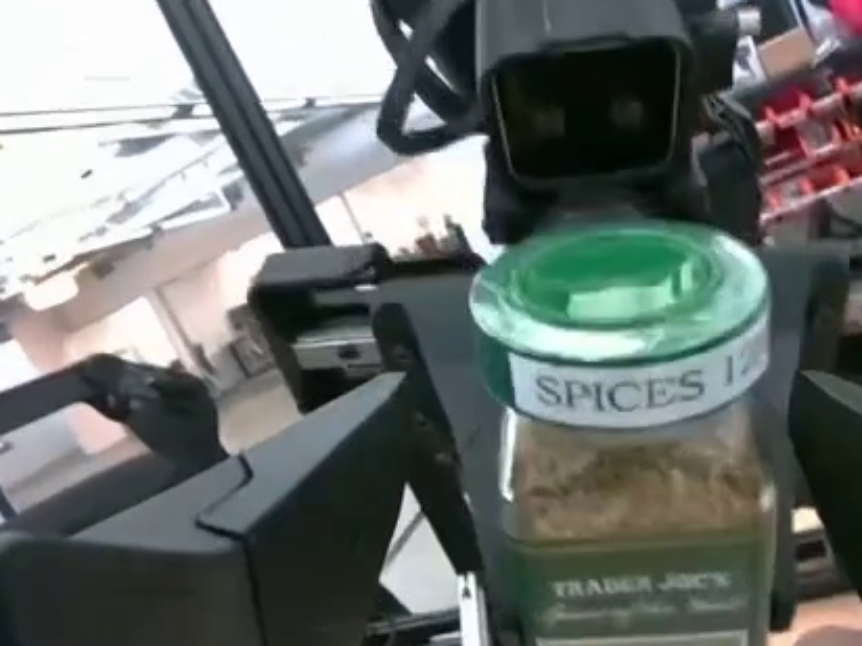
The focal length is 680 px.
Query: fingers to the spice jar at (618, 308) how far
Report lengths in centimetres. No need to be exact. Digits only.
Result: 2
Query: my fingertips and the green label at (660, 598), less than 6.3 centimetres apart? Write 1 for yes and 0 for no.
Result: 1
